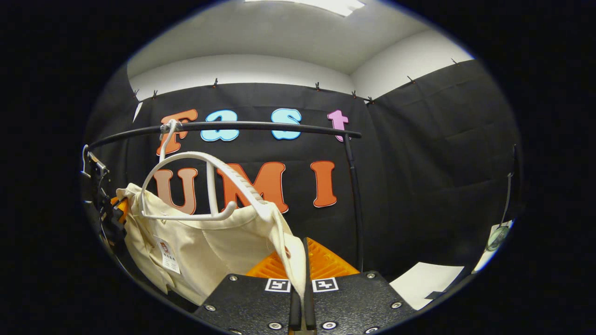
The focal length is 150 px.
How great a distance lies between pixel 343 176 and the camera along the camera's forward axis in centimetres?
96.6

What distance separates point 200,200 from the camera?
2.198 ft

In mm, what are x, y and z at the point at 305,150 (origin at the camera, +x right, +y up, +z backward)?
(39, 145, -908)

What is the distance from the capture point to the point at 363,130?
43.47 inches

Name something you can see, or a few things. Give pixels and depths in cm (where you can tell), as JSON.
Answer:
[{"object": "white sheet", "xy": [423, 284]}, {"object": "hanger", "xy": [205, 186]}, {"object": "rail", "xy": [260, 126], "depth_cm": 27.1}]

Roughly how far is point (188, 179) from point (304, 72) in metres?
2.140

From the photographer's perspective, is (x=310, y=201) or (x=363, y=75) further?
(x=363, y=75)

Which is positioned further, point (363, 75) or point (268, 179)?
point (363, 75)

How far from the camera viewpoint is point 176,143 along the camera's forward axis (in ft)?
2.131

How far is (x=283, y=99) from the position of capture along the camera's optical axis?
931 mm

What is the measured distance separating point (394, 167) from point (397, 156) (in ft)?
0.364

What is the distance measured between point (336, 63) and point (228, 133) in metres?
2.319

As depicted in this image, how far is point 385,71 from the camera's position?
4.548 ft

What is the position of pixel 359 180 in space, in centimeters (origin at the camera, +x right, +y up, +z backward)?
(42.2, -7.4, -97.6)

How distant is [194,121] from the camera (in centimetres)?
71.4

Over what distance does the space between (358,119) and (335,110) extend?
0.221 metres

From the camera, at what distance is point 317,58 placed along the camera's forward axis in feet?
5.698

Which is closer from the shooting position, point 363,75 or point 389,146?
point 389,146
